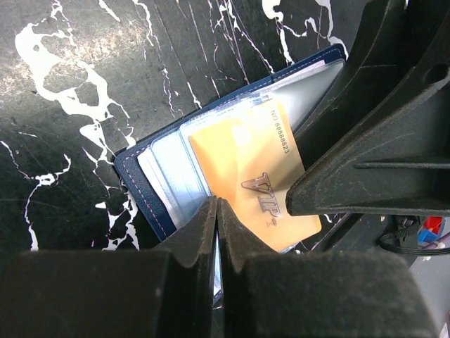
The z-distance from the camera to the card holder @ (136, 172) is 5.3 inches.
The gap between the jaw tips and the yellow card is about 1.3 inches.
The sideways correction needed to align the end effector with the card holder is 1.5 inches left.
